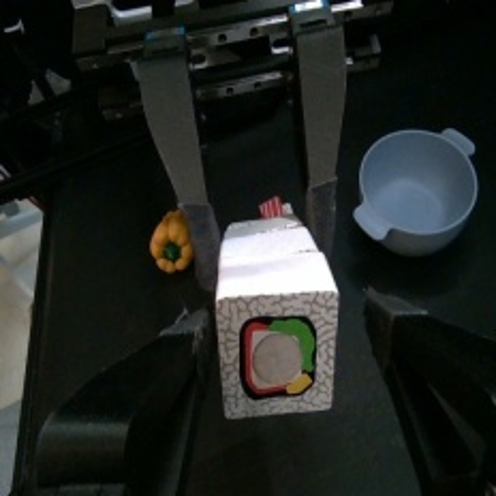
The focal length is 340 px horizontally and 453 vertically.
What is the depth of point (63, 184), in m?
0.515
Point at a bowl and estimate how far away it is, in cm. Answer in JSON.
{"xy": [420, 189], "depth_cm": 38.4}
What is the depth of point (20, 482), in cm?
31.6
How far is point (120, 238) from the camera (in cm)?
44.1
